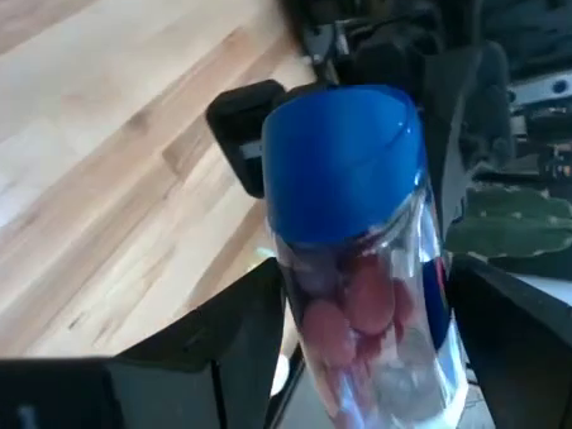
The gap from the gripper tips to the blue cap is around 4.0 centimeters.
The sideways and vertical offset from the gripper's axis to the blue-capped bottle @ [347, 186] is 0.7 centimeters to the left and 2.9 centimeters up.
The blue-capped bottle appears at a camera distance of 8.6 centimeters.
